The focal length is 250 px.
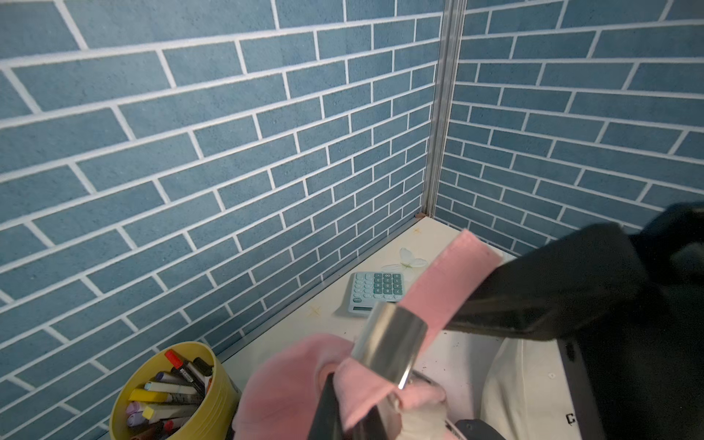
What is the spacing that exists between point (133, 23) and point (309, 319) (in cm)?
49.0

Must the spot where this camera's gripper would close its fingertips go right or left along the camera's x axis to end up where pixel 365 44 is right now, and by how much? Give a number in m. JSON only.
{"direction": "right", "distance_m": 0.039}

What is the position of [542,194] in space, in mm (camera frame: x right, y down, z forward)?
(461, -91, 572)

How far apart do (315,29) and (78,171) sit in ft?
1.19

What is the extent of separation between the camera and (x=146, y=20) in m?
0.27

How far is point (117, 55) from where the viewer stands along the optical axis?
26.6cm

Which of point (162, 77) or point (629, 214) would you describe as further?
point (629, 214)

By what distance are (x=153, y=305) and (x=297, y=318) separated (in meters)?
0.26

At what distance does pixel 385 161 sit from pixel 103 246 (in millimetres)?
549

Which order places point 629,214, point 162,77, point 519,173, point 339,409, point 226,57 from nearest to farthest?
point 339,409, point 162,77, point 226,57, point 629,214, point 519,173

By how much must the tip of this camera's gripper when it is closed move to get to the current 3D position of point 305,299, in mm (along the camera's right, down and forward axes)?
(-89, 88, 482)

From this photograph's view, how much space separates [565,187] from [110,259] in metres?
0.83

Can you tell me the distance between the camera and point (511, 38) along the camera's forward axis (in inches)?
19.68

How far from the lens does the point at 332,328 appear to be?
51.2 centimetres

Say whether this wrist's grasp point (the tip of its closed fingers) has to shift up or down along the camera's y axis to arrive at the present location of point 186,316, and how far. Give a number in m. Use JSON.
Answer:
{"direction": "down", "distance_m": 0.084}

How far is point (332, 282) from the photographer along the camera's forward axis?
617 mm

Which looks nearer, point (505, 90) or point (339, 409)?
point (339, 409)

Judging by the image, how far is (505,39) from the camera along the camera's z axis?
507 millimetres

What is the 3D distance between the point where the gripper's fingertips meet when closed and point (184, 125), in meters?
0.36

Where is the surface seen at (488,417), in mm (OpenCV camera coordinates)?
(210, 244, 355)

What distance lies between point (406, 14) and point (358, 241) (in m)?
0.47

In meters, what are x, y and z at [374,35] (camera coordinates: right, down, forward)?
(0.056, -0.347, 0.454)

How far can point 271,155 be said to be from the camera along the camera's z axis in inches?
16.47

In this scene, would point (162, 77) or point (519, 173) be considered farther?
point (519, 173)

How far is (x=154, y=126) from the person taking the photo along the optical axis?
1.009 feet

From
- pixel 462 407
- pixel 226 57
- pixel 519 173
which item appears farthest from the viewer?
pixel 519 173

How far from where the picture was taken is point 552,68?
47.3cm
